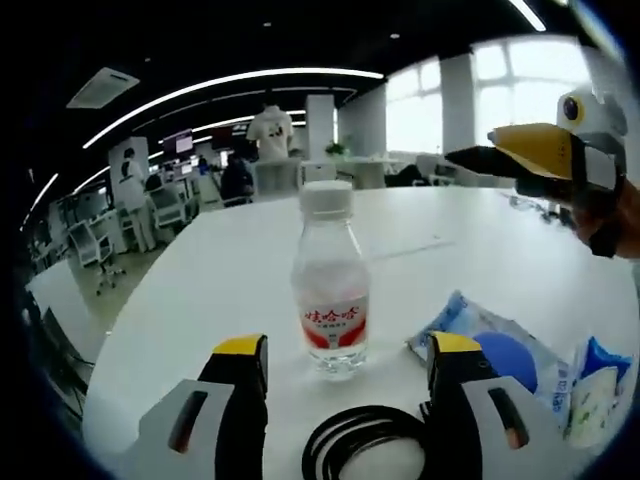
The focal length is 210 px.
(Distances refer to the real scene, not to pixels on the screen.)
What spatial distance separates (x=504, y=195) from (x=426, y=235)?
39.47 inches

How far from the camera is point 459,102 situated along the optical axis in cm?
210.4

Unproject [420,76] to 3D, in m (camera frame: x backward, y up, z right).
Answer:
(-2.579, 2.925, 1.349)

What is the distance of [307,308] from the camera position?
0.435ft

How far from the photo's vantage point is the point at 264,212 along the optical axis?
0.711 metres

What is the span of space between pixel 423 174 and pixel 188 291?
2.798 m

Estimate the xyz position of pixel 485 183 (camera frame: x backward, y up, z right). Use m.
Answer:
(-2.094, 0.780, 1.766)

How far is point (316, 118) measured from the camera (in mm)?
4760

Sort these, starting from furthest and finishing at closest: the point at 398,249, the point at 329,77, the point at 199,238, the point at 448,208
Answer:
1. the point at 329,77
2. the point at 448,208
3. the point at 199,238
4. the point at 398,249

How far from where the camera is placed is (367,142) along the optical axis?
15.619 ft

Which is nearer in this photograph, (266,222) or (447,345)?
(447,345)

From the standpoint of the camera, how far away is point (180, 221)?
6.957ft

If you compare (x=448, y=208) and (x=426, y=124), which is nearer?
(x=448, y=208)

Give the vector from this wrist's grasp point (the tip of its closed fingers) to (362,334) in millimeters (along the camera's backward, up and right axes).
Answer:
(-26, -15, 18)

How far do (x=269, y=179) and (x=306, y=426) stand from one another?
2.007m

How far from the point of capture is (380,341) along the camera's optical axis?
0.739 ft

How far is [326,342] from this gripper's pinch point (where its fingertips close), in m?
0.029

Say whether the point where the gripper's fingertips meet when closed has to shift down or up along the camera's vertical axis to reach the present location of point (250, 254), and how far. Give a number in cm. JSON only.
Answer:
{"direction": "up", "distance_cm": 3.4}

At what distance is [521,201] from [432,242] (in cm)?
97.8

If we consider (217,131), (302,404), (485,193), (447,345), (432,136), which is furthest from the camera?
(432,136)

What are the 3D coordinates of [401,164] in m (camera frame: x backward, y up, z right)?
(-2.946, 1.241, 0.898)

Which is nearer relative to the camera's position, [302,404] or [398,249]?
[302,404]

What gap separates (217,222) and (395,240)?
585mm

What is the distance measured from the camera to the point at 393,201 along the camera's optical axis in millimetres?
781

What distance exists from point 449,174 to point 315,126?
4028mm

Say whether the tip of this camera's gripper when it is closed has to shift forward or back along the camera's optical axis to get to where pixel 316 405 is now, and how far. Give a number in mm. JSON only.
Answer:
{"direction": "forward", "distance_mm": 31}

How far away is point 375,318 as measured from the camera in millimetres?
260
